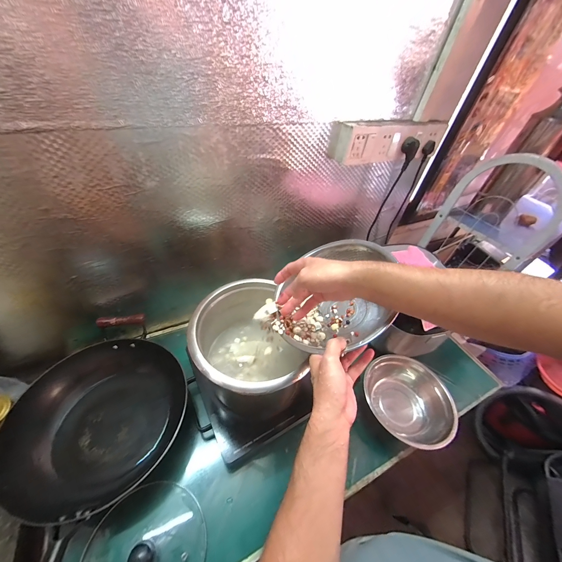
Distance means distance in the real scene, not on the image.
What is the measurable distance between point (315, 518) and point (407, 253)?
0.732 metres

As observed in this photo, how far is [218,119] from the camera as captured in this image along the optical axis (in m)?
0.473

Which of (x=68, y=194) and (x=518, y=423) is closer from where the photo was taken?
(x=68, y=194)

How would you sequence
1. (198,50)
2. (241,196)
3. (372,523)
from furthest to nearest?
(372,523)
(241,196)
(198,50)

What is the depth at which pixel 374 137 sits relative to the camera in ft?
1.995

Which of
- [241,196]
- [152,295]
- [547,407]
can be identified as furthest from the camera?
[547,407]

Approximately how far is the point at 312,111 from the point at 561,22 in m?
0.875

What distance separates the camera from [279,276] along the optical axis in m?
0.445

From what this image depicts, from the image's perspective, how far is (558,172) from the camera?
0.658 m

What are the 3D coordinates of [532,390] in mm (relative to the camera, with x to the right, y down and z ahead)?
(1348, 585, 1314)

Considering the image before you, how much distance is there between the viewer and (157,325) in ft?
2.649

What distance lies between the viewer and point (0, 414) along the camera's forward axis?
0.503m

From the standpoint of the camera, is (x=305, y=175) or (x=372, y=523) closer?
(x=305, y=175)

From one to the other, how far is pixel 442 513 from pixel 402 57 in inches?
75.67

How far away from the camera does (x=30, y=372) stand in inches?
27.99

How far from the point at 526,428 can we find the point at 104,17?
223.8 cm

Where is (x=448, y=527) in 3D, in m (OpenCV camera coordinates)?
(0.836, 1.230, 1.225)

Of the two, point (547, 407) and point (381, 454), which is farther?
point (547, 407)

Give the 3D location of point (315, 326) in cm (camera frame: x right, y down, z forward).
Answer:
(6.8, 9.0, 48.3)

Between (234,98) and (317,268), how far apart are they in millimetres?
375

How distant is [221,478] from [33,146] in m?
0.723

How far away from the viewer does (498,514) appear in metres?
1.273

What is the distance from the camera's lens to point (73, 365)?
60.0 centimetres
